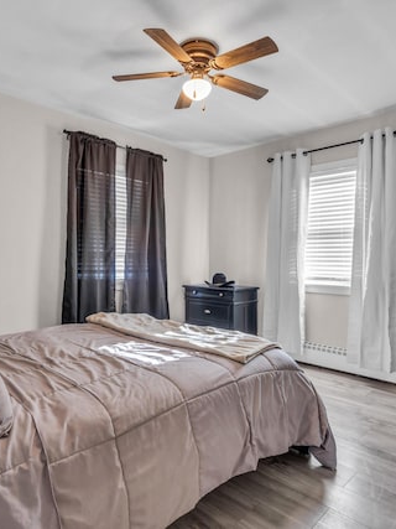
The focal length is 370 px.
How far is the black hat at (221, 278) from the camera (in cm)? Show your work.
Edge pixels: (204, 281), (235, 281)
Physical size ≈ 37.5 cm
Size in pixels = 235 − 204 = 31 px
Depth = focal length × physical size ÷ size in pixels = 370 × 37.5 ÷ 31 = 447.6 cm
